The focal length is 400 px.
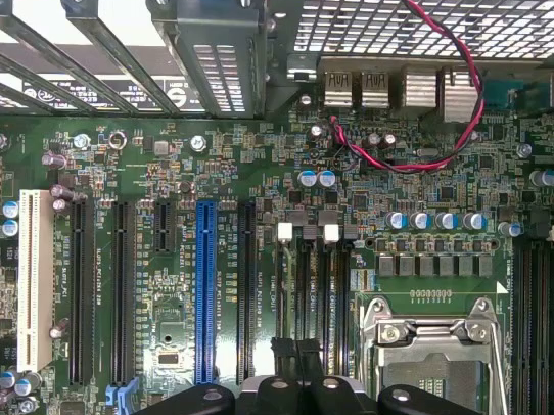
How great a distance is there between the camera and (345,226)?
0.628ft

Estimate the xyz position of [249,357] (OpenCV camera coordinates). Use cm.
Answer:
(-1.4, 7.7, 20.6)

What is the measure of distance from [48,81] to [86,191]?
0.068m

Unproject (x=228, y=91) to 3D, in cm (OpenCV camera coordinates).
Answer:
(-1.9, -4.6, 15.9)

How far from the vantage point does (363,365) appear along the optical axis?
208mm

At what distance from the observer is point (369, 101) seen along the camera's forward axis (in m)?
0.194

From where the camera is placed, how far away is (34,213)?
7.45 inches

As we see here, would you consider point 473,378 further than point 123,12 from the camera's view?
Yes

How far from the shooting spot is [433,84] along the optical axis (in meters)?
0.182

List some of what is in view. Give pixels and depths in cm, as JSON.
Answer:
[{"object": "processor socket", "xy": [432, 347], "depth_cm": 20.4}]

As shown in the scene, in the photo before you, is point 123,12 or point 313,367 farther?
point 313,367

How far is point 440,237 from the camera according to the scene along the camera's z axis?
212 millimetres

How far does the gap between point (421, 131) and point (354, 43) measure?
0.072m

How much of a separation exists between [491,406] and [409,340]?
57mm

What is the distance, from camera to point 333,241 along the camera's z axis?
0.634 feet

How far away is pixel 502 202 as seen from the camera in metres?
0.213

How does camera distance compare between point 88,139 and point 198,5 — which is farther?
point 88,139

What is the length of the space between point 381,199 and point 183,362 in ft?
0.434
